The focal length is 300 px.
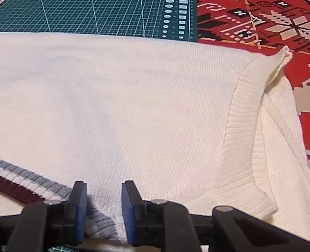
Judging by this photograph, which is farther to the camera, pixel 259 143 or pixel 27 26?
pixel 27 26

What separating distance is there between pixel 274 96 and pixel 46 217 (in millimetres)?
214

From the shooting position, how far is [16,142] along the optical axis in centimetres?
20.3

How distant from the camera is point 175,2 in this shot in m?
0.389

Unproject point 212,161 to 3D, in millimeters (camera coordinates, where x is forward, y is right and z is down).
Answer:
(195, 38, 23)

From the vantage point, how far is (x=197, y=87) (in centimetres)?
24.3

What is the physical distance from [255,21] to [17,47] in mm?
293

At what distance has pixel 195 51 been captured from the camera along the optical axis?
0.912 feet

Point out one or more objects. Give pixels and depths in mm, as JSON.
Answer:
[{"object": "cream knit sweater", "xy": [74, 106], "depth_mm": 225}, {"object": "green cutting mat", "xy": [90, 10], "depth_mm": 376}]

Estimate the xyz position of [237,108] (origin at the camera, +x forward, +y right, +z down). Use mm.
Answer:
(225, 63, -13)

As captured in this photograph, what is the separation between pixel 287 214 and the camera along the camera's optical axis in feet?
0.551

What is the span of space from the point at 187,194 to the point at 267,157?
0.071 metres

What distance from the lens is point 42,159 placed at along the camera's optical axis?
0.179 metres

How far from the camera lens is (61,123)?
0.215 meters

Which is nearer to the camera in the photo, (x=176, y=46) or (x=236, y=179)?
(x=236, y=179)

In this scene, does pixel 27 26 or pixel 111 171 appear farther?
pixel 27 26

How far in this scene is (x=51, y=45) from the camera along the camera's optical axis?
11.30 inches

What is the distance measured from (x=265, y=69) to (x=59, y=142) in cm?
18.2
